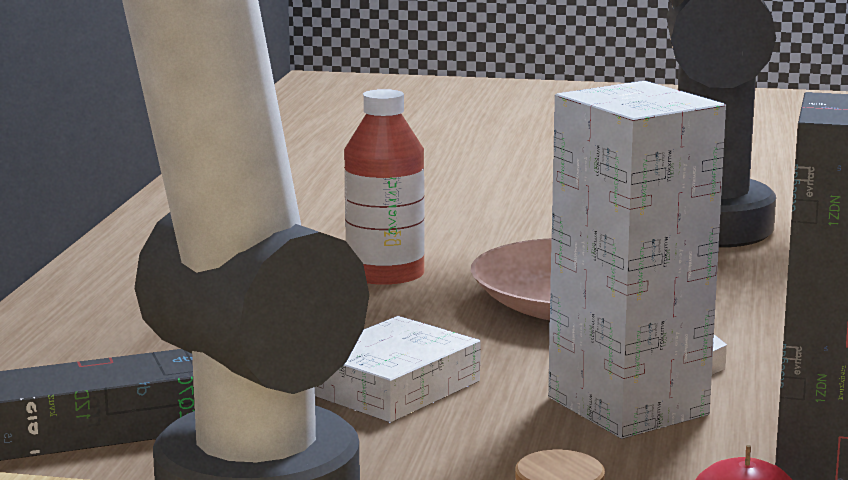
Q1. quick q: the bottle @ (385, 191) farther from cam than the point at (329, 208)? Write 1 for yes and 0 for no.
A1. 0

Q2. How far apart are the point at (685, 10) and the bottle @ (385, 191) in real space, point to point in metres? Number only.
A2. 0.27

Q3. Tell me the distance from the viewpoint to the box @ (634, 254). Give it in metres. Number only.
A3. 0.97

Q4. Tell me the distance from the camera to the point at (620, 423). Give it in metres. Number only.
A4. 1.01

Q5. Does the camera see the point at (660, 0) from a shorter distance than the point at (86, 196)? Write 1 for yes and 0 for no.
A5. 0

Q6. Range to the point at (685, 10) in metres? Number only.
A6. 1.31

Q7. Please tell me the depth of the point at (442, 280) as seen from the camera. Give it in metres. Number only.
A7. 1.28

